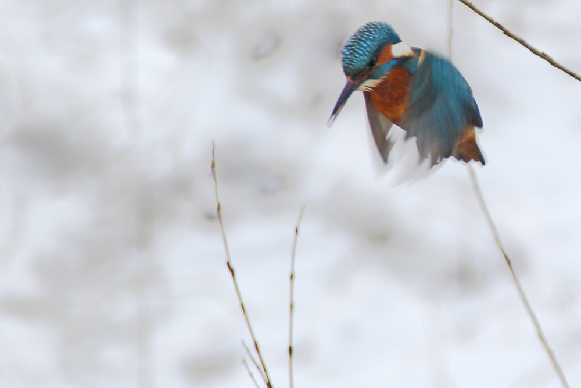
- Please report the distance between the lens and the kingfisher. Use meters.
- roughly 0.490m
